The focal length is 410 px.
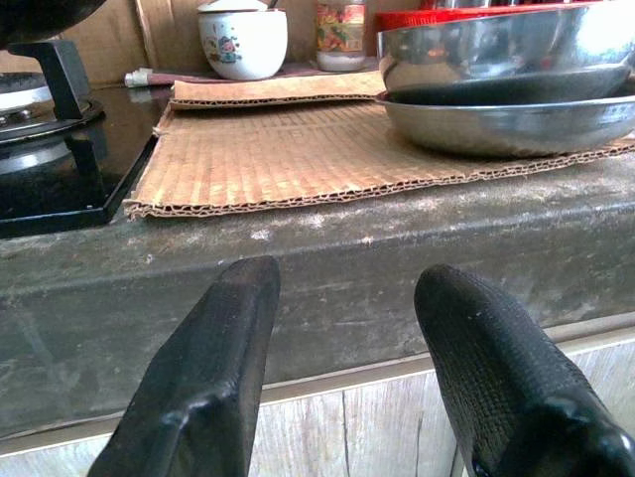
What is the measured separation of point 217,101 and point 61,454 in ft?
0.86

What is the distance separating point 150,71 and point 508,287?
1.815 ft

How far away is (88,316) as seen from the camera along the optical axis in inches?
6.14

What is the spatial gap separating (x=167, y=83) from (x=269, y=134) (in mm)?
313

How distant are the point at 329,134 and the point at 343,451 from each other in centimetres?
20.6

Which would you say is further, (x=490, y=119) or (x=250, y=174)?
(x=250, y=174)

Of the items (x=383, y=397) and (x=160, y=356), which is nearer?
(x=160, y=356)

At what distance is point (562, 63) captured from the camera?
187 mm

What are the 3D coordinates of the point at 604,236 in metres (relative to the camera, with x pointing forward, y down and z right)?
(0.191, -0.002, 0.136)

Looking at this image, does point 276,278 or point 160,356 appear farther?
point 276,278

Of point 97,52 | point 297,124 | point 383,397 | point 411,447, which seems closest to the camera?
point 383,397

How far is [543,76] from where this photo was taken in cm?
18.8

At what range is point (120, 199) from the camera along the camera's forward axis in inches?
7.97

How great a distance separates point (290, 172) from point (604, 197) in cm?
15.5

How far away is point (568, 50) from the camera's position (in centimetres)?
18.5

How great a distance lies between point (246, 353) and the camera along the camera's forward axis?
0.208ft

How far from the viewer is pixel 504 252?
18.3 centimetres

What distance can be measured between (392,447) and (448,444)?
0.04 metres

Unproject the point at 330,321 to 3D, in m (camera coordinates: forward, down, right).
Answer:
(0.183, 0.037, 0.005)

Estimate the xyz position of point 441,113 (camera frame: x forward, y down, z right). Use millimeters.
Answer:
(198, -62, 60)

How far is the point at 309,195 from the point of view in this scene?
0.598 feet

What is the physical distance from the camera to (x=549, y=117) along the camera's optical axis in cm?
17.8

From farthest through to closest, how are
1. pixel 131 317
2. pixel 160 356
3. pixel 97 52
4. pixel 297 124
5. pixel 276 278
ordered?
pixel 97 52
pixel 297 124
pixel 131 317
pixel 276 278
pixel 160 356
